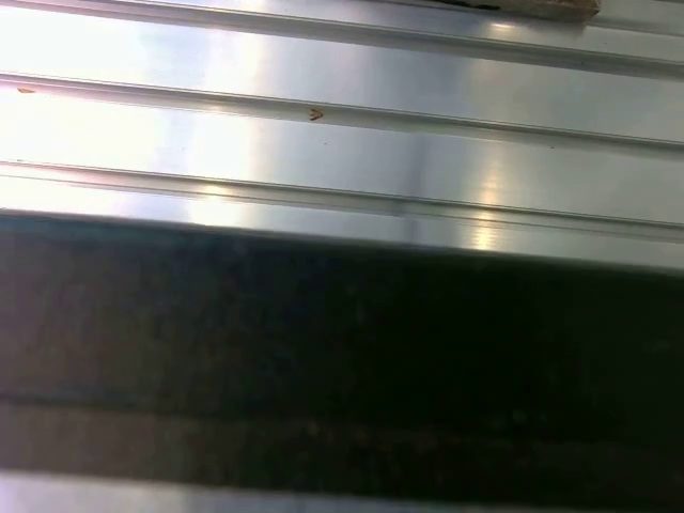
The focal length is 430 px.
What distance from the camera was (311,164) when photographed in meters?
0.197

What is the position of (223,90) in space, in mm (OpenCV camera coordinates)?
(-53, -79, 195)

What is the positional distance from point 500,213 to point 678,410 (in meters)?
0.100

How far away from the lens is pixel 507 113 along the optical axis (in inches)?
7.87

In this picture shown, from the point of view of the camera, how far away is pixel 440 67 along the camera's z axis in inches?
7.88

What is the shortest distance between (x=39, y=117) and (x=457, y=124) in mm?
194

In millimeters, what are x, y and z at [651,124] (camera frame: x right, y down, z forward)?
(150, -66, 202)

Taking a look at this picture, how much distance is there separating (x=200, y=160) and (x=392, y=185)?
89 millimetres

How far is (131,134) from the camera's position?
0.637 ft

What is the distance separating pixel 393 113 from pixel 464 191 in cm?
4.9

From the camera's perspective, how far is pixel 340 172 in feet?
0.645

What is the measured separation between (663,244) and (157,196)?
0.236 meters

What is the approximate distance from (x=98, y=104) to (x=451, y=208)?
17.0 centimetres

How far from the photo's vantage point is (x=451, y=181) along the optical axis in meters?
0.198

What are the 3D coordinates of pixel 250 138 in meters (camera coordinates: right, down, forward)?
(-0.041, -0.057, 0.197)

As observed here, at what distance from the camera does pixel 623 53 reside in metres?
0.202

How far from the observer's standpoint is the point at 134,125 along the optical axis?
7.65 inches

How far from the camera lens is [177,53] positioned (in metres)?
0.195
